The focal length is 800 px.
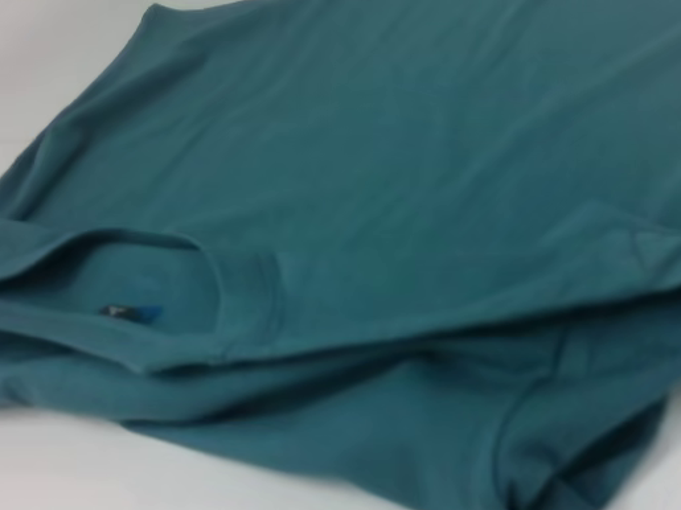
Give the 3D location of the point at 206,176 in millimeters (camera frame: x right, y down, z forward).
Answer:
(-83, -49, 503)

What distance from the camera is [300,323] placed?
0.365 meters

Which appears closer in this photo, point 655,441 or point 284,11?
point 655,441

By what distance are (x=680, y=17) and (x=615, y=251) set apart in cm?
20.2

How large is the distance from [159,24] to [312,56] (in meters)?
0.226

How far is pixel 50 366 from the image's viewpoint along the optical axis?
400 millimetres

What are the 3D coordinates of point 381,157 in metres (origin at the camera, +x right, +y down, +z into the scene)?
(0.023, -0.054, 0.445)

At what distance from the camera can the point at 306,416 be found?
32.4 centimetres

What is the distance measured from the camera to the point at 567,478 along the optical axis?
0.267 metres

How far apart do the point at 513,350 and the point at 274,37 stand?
402 mm

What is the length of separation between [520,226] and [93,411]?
0.209 m

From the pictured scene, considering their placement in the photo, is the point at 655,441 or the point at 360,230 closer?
the point at 655,441

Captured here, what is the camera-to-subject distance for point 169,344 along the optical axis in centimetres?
37.7

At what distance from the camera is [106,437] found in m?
0.362

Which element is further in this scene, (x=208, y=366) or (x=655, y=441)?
(x=208, y=366)

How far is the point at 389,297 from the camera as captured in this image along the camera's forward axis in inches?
13.99

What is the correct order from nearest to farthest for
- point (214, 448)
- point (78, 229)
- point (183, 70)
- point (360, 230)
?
point (214, 448) < point (360, 230) < point (78, 229) < point (183, 70)

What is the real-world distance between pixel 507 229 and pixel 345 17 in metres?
0.310

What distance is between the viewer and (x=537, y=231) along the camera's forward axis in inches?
13.86

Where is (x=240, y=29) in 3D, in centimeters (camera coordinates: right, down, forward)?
(-8.3, -18.8, 66.9)

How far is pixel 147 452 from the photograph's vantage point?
13.62 inches

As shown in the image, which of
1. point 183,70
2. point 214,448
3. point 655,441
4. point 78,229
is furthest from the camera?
point 183,70

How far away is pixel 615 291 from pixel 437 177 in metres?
0.132
